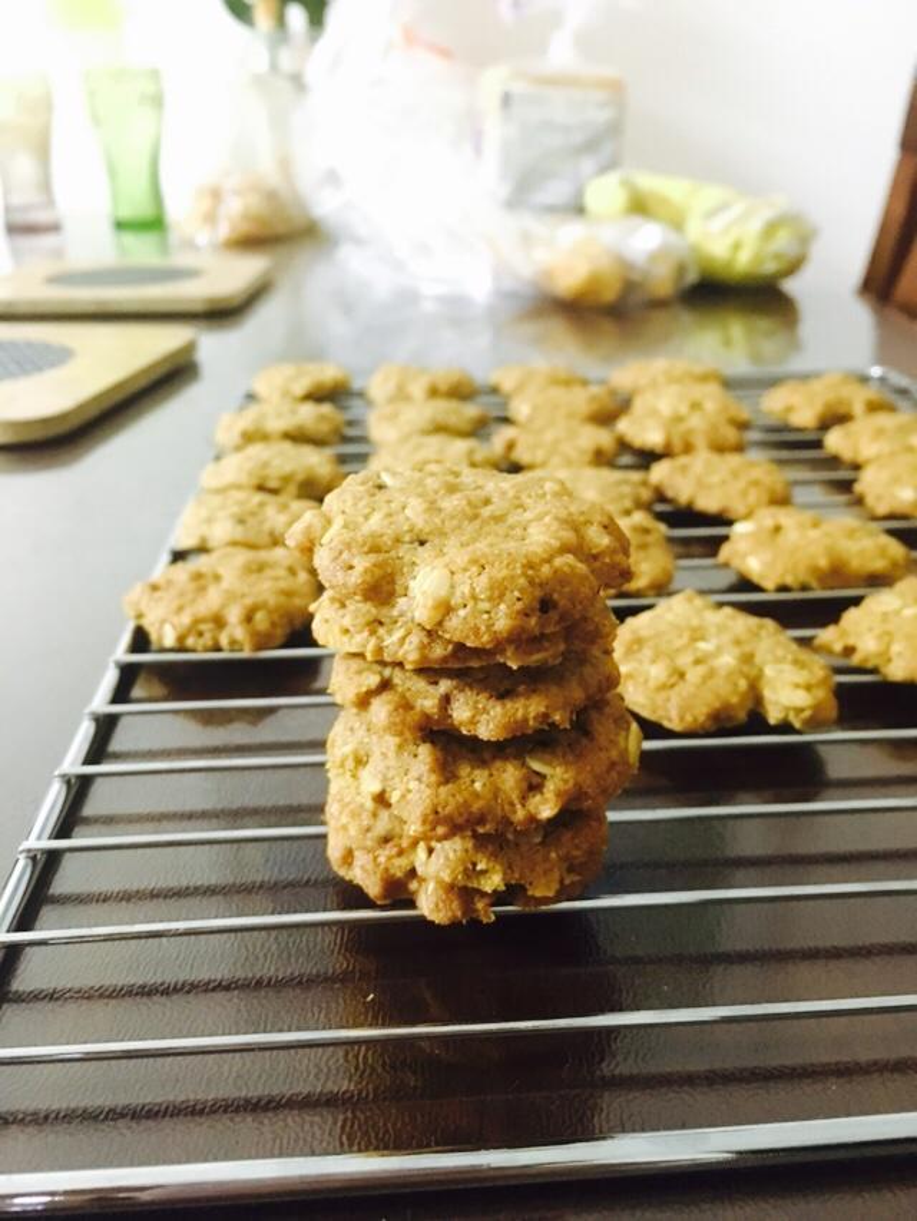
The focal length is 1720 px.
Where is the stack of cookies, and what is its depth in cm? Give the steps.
Pixel: (469, 685)
Opposite edges: (452, 470), (486, 917)
Span in the image = √((486 - 452)² + (917 - 470)²) = 448 px
Actual span ≈ 7.8 cm
Depth = focal length · actual span / span in the image = 1720 · 7.8 / 448 = 29.9 cm
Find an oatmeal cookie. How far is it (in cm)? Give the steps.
Pixel: (467, 549)
Opposite edges: (290, 532), (628, 566)
Span in the image = √((628 - 290)² + (566 - 532)²) = 340 px
Actual span ≈ 5.9 cm
Depth = focal length · actual span / span in the image = 1720 · 5.9 / 340 = 29.8 cm
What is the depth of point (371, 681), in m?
0.300
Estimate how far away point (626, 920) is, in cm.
30.7
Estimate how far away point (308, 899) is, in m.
0.310
